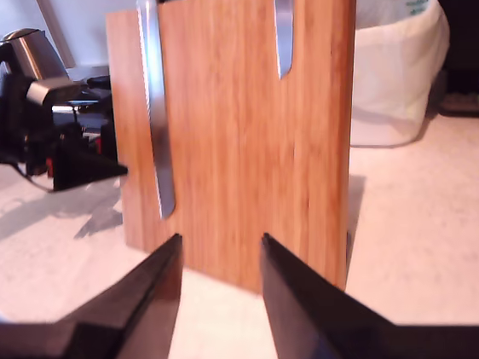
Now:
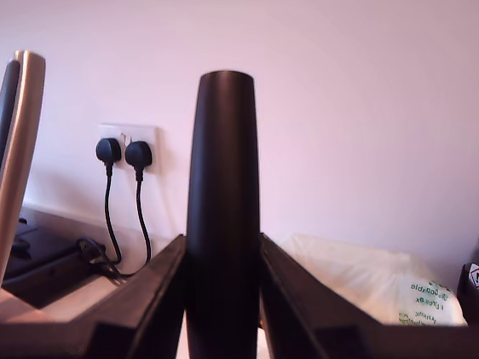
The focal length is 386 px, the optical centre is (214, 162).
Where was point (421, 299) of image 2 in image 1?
[413, 10]
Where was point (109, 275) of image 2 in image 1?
hidden
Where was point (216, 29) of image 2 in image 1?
out of view
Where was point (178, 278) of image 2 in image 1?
on the gripper
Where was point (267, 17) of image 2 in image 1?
out of view
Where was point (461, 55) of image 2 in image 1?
out of view
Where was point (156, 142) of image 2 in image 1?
out of view
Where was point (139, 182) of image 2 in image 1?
hidden
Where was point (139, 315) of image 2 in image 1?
on the gripper
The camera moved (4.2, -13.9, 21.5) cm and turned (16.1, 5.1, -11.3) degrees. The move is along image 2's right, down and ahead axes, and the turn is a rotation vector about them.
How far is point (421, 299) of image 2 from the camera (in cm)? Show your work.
Same point in image 1: (413, 10)
Lens distortion: small
Without the rotation = (413, 10) rotated by (-16.1, -5.1, 11.3) degrees = (376, 163)
Shift in y = 163 - 299 = -136 px
Pixels from centre = 163 - 162 = 1 px
Depth = (focal length * move down - pixels from centre * move ahead) / shift = (386 * (-13.9) - 1 * 21.5) / (-136) = (-5365.4 - 21.5) / (-136) = -5386.9 / (-136) = 39.6 cm
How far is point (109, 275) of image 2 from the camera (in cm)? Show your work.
Same point in image 1: hidden, so can't triangulate
Depth ~ 75.6 cm
